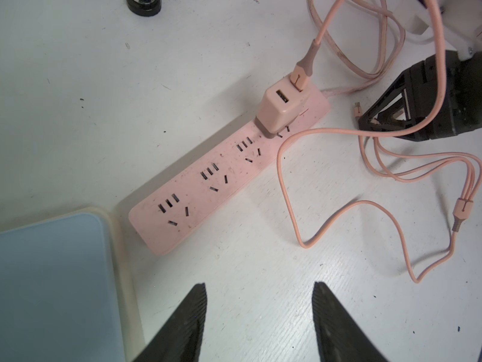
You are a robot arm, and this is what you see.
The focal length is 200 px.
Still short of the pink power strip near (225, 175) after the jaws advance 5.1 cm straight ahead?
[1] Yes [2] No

1

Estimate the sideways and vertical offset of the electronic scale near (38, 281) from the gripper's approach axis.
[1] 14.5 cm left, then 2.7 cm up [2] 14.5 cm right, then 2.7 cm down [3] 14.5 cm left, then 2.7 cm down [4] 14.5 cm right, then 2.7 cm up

3

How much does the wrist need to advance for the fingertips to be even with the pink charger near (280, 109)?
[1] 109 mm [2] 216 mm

1

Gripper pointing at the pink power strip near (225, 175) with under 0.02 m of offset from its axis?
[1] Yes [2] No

2

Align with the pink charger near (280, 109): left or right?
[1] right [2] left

1

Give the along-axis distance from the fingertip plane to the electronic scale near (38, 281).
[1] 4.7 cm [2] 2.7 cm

2

